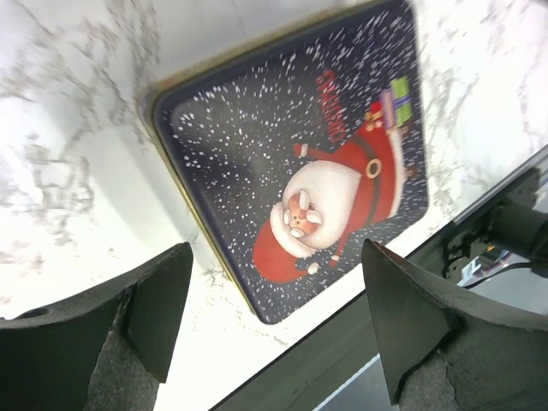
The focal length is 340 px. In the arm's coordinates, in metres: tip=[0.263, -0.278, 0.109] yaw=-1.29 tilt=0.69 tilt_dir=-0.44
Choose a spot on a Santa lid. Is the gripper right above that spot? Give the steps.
Santa lid: pixel (276, 250)
Where the gripper would land: (236, 214)
Gap right in the picture ≈ 0.026 m
Gap up in the picture ≈ -0.030 m
Picture right, in the arm's axes = (cos(yaw), sin(yaw)) = (cos(-1.29), sin(-1.29)) = (0.277, -0.961)
Picture up, in the arm's axes = (-sin(yaw), cos(yaw)) = (0.961, 0.277)
Move = gap right × picture right + gap up × picture up = 0.026 × (0.277, -0.961) + (-0.030) × (0.961, 0.277) = (-0.022, -0.033) m
Target = tip + move = (0.263, -0.278) + (-0.022, -0.033) = (0.241, -0.311) m
Length of the move = √((-0.022)² + (-0.033)²) = 0.040 m
Lined up (within 0.02 m)? 0.040 ≥ 0.02, so no
